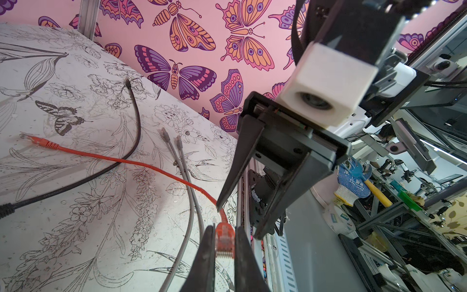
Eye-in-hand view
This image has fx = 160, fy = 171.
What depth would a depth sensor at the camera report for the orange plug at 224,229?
106 mm.
